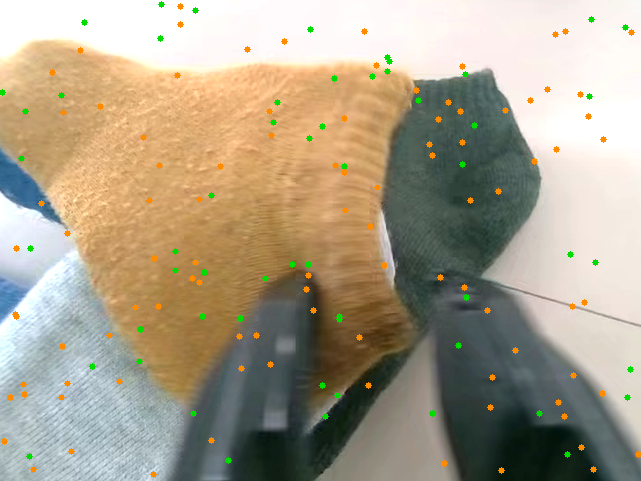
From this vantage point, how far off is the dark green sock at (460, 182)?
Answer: 131 millimeters
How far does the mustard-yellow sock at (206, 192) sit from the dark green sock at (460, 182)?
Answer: 71 millimeters
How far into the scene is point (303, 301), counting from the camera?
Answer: 84 millimeters
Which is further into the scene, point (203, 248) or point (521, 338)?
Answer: point (203, 248)
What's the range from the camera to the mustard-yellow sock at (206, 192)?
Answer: 105 millimeters
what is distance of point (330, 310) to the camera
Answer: 87 millimeters
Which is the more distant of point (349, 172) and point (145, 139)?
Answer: point (145, 139)
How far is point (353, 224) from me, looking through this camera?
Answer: 90 millimeters
